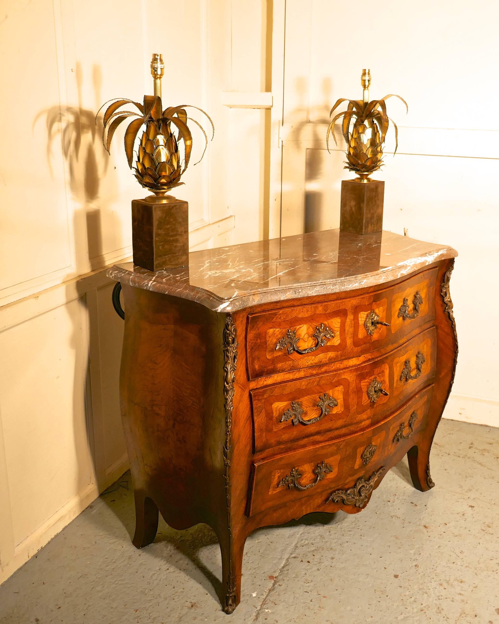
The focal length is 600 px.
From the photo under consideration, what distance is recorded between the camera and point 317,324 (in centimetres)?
172

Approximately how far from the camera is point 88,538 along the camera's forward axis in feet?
6.75

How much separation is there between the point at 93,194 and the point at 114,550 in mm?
1204

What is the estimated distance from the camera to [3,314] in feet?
5.58

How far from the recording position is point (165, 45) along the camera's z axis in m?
2.34

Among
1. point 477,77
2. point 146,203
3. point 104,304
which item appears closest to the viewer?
point 146,203

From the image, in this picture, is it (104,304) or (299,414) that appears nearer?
(299,414)

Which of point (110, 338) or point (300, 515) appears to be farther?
point (110, 338)

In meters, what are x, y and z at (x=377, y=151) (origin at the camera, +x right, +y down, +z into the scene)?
(0.49, -0.62, 2.32)

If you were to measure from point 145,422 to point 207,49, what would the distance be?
5.62ft

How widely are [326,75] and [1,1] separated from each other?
157 cm

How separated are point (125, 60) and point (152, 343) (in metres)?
1.05

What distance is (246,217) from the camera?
3.09 m

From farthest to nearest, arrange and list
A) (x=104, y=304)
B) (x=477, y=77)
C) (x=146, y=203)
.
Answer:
(x=477, y=77) → (x=104, y=304) → (x=146, y=203)

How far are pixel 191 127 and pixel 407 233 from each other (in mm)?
1032

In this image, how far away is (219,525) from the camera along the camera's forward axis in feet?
5.64

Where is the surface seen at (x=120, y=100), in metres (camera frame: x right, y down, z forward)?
(-0.39, -0.63, 1.80)

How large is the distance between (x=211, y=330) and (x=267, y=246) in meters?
0.64

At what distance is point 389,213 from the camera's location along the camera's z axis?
9.37ft

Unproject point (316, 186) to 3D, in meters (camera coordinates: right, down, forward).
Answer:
(0.32, -0.60, 2.91)

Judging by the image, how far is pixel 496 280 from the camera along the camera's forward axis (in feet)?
9.08

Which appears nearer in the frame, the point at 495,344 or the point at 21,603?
the point at 21,603

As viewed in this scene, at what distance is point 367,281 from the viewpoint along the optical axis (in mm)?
1740
